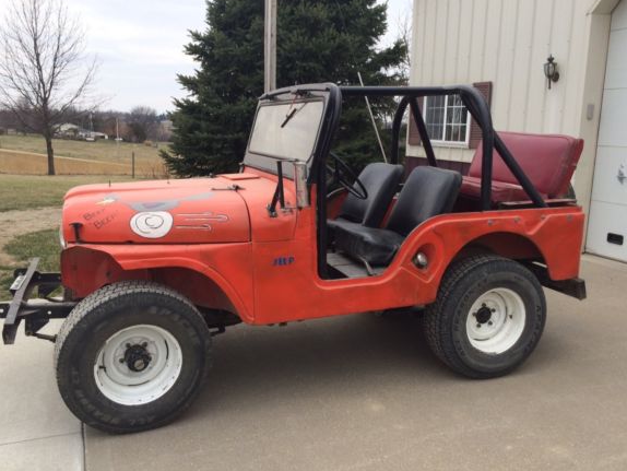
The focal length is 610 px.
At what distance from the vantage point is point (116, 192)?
11.7ft

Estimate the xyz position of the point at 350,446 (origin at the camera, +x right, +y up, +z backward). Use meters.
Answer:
(0.19, -1.09, -3.12)

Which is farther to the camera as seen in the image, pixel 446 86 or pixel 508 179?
pixel 508 179

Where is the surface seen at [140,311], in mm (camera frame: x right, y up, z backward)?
(-901, -398, -3152)

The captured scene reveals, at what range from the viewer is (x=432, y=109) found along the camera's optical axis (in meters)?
10.2

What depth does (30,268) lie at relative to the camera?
12.8ft

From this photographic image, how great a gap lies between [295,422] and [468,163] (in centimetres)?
658

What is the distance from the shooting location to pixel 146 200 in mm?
3408

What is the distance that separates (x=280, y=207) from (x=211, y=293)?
2.31ft

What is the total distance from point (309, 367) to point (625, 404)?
196 centimetres

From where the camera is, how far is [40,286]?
3896 millimetres

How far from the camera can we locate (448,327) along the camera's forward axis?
12.5 feet

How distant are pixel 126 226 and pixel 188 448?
1201 millimetres

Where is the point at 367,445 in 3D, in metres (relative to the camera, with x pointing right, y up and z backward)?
(0.28, -1.09, -3.13)

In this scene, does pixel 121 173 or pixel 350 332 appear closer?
pixel 350 332

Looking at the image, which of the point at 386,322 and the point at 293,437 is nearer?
the point at 293,437

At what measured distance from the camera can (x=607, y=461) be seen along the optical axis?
296 cm

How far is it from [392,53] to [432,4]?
13.5ft

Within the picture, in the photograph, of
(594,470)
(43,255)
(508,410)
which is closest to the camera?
(594,470)

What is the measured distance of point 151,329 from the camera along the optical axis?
3.26m

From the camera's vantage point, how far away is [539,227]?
4.02 metres

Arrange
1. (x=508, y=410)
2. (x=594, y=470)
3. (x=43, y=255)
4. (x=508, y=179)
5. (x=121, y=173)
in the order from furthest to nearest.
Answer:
1. (x=121, y=173)
2. (x=43, y=255)
3. (x=508, y=179)
4. (x=508, y=410)
5. (x=594, y=470)

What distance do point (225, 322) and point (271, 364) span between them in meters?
0.57
